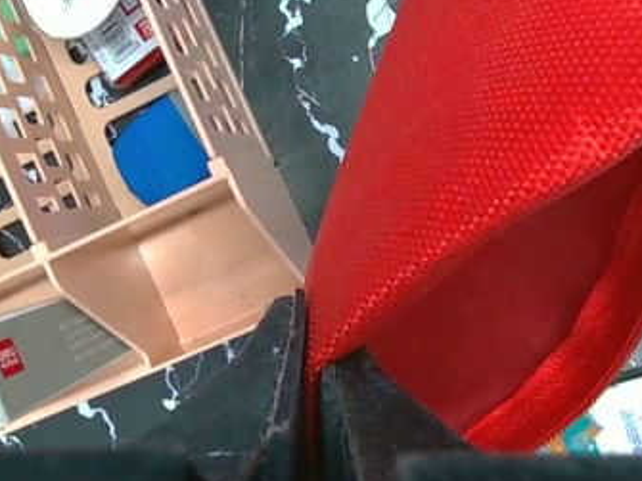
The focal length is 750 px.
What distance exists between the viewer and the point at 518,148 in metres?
0.093

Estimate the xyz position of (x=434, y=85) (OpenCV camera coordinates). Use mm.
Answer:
(17, -23, 112)

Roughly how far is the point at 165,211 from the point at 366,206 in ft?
0.666

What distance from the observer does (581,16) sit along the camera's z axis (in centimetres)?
9.3

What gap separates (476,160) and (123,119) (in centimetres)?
30.5

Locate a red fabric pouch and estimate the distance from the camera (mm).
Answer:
(545,119), 91 mm

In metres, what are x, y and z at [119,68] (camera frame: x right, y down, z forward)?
(-0.095, -0.081, 0.351)

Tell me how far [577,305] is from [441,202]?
0.213 ft

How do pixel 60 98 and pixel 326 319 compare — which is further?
pixel 60 98

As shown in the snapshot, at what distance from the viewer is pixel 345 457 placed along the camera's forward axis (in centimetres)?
7.7

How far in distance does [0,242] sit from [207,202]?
12.1 centimetres

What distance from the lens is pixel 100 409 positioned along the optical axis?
0.394 m

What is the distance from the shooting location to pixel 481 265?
146mm

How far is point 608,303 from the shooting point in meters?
0.149

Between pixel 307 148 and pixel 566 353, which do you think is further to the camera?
pixel 307 148

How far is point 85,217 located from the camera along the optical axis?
1.110ft

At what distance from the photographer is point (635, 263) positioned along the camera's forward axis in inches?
5.63

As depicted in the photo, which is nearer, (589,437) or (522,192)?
(522,192)
